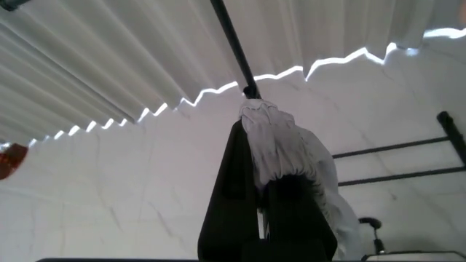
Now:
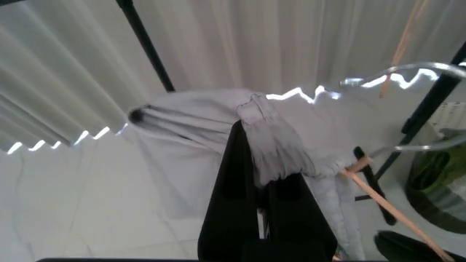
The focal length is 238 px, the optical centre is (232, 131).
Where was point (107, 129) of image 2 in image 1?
[165, 105]
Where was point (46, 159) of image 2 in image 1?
[117, 134]
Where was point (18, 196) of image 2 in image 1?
[98, 167]
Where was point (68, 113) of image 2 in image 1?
[130, 92]
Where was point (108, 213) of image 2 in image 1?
[173, 183]
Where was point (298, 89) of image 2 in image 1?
[364, 49]
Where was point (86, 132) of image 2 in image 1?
[147, 110]
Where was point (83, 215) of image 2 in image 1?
[152, 185]
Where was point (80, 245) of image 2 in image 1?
[152, 211]
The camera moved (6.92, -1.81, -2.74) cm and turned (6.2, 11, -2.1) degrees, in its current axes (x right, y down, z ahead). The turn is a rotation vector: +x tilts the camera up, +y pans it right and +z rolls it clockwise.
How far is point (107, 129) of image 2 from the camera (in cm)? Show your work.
In image 1: (165, 105)
Lens distortion: small
Corrected for the turn = (165, 105) rotated by (-6.2, -11, 2.1) degrees = (113, 126)
Shift in x = 113 − 107 = 6 px, too small to triangulate
Depth ≈ 171.9 cm
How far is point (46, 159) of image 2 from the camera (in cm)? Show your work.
In image 1: (117, 134)
Lens distortion: small
Corrected for the turn = (117, 134) rotated by (-6.2, -11, 2.1) degrees = (52, 156)
Shift in x = 52 − 46 = 6 px, too small to triangulate
Depth ≈ 169.4 cm
